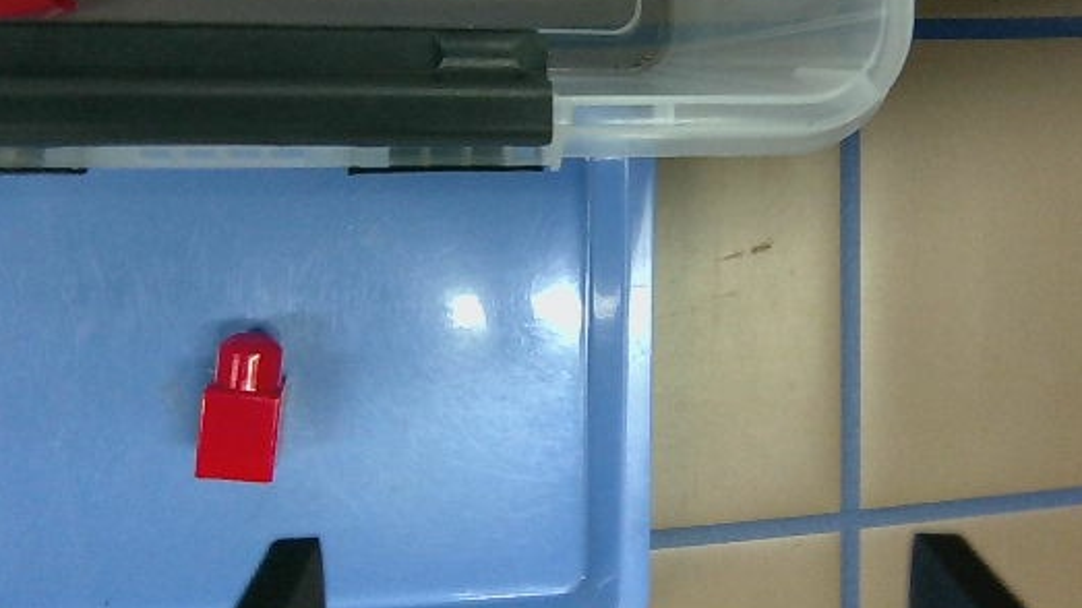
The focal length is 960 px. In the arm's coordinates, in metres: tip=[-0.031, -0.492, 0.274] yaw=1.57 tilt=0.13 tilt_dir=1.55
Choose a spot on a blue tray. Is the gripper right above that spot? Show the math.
Blue tray: at (456, 315)
Where the gripper would land: (493, 267)
Offset right in the image ~ -0.017 m
Offset up in the image ~ -0.021 m
Image right, in the arm's axes = (cos(yaw), sin(yaw)) = (cos(1.57), sin(1.57)) = (0.001, 1.000)
Image up, in the arm's axes = (-sin(yaw), cos(yaw)) = (-1.000, 0.001)
Move = offset right * image right + offset up * image up = -0.017 * (0.001, 1.000) + (-0.021) * (-1.000, 0.001) = (0.021, -0.017) m
Target = tip + move = (-0.031, -0.492) + (0.021, -0.017) = (-0.010, -0.509) m
Distance to move = sqrt(0.021**2 + (-0.017)**2) = 0.027 m
Lined up (within 0.02 m)? 0.027 >= 0.02, so no
